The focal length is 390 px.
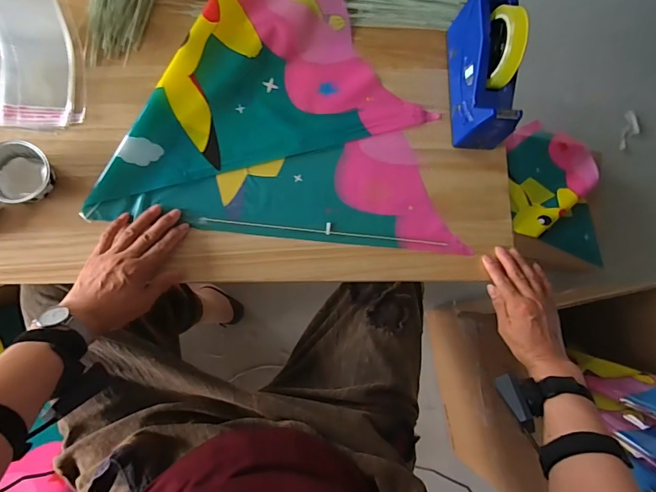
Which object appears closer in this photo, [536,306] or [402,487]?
[402,487]

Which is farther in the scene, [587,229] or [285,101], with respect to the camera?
[587,229]

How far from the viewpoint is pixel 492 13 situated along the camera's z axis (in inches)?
22.48

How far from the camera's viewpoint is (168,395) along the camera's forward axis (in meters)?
0.522

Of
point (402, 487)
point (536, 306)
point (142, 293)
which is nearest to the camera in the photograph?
point (402, 487)

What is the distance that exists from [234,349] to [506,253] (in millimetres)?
740

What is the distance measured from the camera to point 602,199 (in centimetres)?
164.6

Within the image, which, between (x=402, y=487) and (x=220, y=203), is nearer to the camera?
(x=402, y=487)

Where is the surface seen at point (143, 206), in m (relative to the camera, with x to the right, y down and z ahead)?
(-0.263, -0.055, 0.555)

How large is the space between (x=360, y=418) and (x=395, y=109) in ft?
1.527

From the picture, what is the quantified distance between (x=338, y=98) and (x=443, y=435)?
3.149 ft

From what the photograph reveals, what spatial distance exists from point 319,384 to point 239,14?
568 millimetres

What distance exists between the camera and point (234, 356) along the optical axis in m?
1.055

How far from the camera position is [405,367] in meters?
0.568

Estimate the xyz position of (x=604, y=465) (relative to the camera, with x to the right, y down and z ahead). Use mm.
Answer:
(279, 222, 394)

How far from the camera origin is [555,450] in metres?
0.444

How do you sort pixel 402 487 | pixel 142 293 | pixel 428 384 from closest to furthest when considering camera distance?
1. pixel 402 487
2. pixel 142 293
3. pixel 428 384

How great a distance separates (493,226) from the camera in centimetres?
63.2

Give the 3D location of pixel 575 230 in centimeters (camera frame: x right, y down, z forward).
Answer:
(74.4, -4.4, 119.9)

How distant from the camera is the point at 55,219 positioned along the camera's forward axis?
0.542m

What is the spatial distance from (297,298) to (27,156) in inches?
29.42

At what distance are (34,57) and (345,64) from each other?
451 millimetres

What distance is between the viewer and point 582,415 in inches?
18.10
